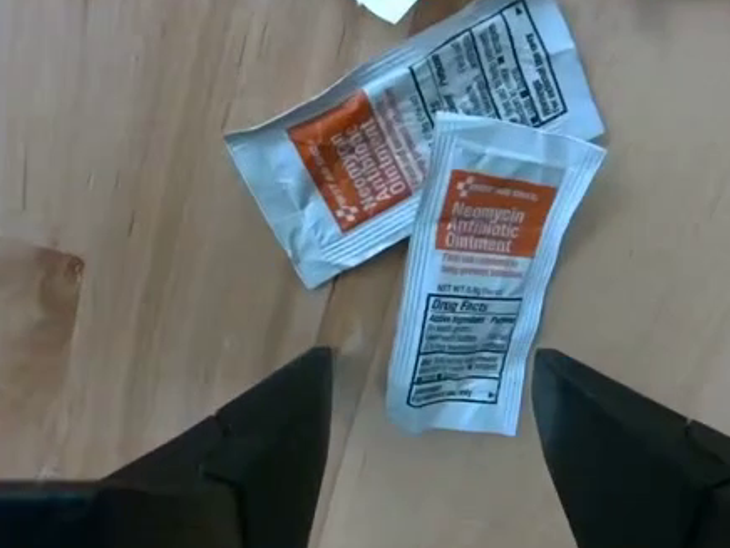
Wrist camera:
Input: How far is point column 467, row 364 away from point column 583, row 317 (centimeters)? Round it. Reply in plain English.
Output: Somewhere around 3 centimetres.
Input: From where this photo was taken, how far away is point column 534, row 94 (centimeters)? Round it. Reply in plain English.
Output: Close to 10 centimetres.
Input: what is distance between point column 620, row 56 and point column 97, row 52
I need it in centimeters. Round it. Reply in plain English.
Output: 9 centimetres
Input: What's the length of the vector from point column 146, row 423 to point column 534, row 94 (centimeters)? Round it. Reply in plain English.
Output: They're about 9 centimetres apart.
Input: how far away is point column 467, row 364 from the camera in this shot
I need it in centimeters. Round it. Reply in plain English.
Output: Looks like 11 centimetres.
Input: How far does the camera sit from point column 491, row 206 (centimeters)? Round it. Reply in plain English.
Output: Close to 10 centimetres.
